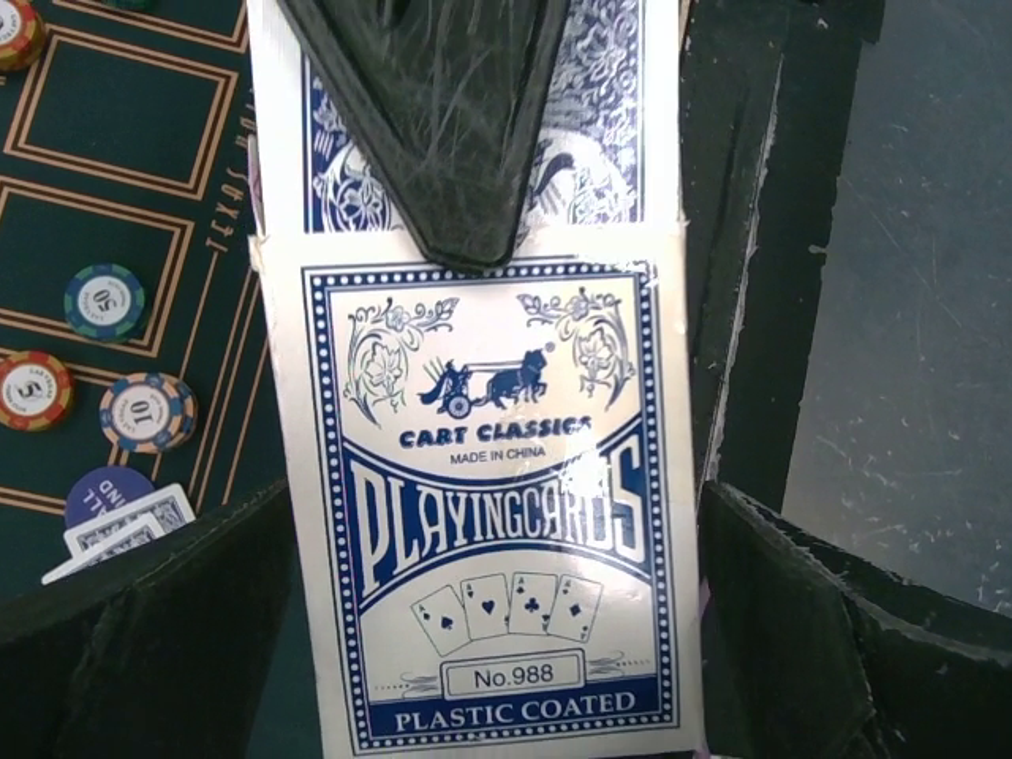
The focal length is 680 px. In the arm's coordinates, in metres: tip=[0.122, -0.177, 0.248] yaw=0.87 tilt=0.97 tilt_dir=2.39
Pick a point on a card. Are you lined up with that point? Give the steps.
Card: at (484, 596)
Where the gripper would land if it went straight down: (498, 496)
Offset right in the image ≈ -0.004 m
Offset up in the image ≈ -0.012 m
Image right, in the arm's axes = (cos(yaw), sin(yaw)) = (cos(0.87), sin(0.87)) = (0.645, 0.764)
Image up, in the arm's axes = (-sin(yaw), cos(yaw)) = (-0.764, 0.645)
Move = offset right × image right + offset up × image up = -0.004 × (0.645, 0.764) + (-0.012) × (-0.764, 0.645) = (0.007, -0.011) m
New position = tip + move = (0.122, -0.177) + (0.007, -0.011) = (0.129, -0.188) m
Distance to move = √(0.007² + (-0.011)²) = 0.013 m
Lined up (within 0.02 m)? 0.013 < 0.02, so yes
